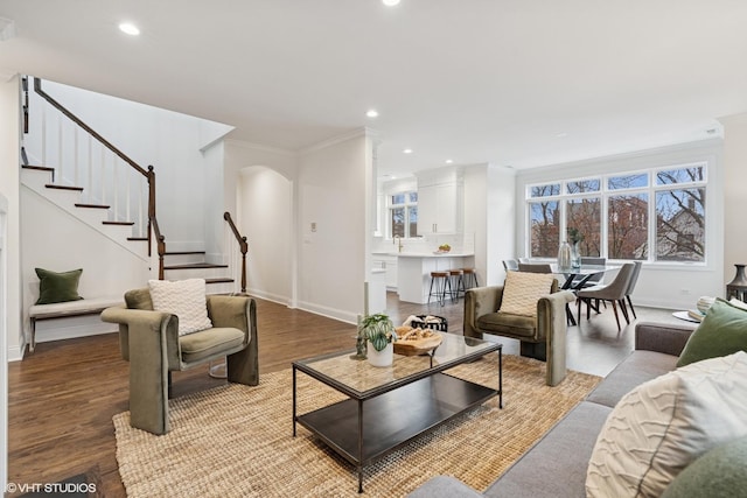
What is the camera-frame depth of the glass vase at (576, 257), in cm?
537.1
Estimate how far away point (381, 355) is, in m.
2.08
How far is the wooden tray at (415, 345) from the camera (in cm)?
223.6
